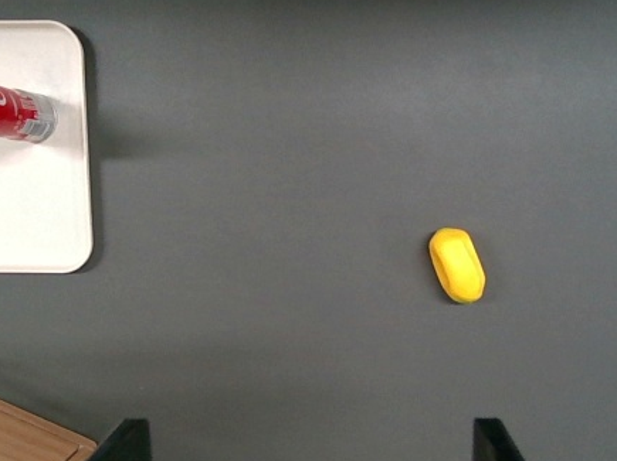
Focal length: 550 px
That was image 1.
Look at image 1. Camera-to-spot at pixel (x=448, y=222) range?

approx. 57.5 cm

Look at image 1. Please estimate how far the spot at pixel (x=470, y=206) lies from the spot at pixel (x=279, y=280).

approx. 21.8 cm

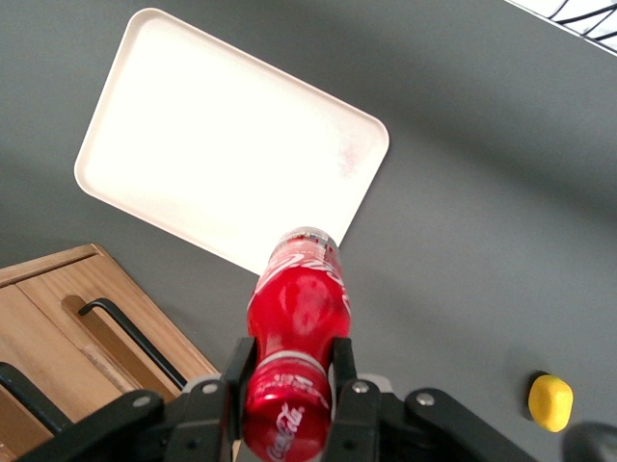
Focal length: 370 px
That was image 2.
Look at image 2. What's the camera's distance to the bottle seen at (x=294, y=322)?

approx. 13.5 cm

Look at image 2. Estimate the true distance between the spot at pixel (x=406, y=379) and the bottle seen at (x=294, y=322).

approx. 49.2 cm

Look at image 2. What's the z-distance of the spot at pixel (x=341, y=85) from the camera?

approx. 49.3 cm

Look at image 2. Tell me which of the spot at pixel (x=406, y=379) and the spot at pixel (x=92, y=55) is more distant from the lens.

the spot at pixel (x=406, y=379)

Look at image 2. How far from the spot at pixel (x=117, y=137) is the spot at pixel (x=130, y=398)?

approx. 48.6 cm

